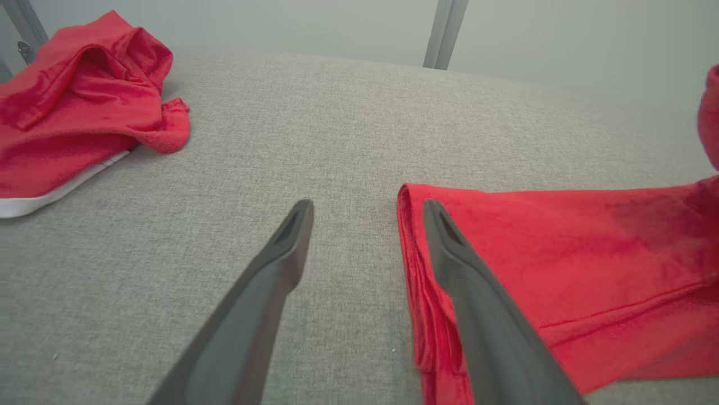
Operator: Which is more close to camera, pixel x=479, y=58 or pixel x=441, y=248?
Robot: pixel x=441, y=248
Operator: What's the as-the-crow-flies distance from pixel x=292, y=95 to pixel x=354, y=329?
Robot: about 23.0 centimeters
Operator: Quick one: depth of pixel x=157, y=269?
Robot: about 14.5 centimeters
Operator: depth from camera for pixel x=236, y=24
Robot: about 63.7 centimeters
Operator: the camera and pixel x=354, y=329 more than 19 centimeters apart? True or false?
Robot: false
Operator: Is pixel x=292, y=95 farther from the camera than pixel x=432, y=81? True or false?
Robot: false
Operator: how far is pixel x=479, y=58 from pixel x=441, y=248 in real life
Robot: about 78.0 centimeters
